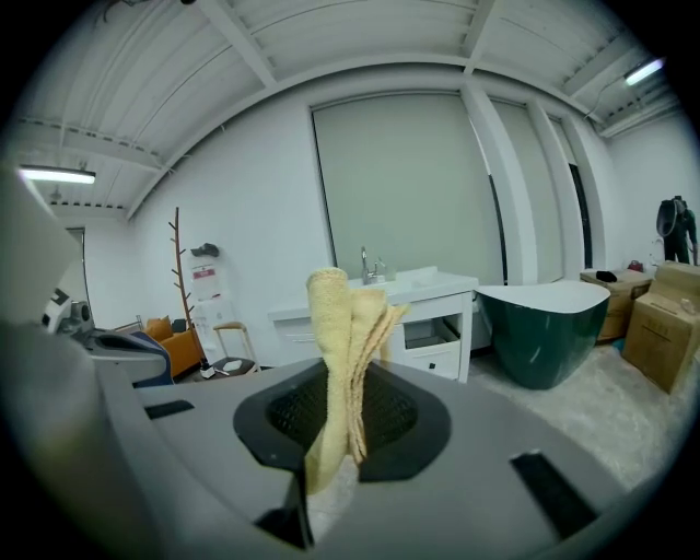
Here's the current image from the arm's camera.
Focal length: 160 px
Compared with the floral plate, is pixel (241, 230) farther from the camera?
can't see any floral plate
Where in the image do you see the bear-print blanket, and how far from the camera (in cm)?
not in view
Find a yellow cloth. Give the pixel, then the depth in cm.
(338, 351), 9.1 centimeters
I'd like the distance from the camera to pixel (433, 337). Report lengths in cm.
about 95.9 centimeters
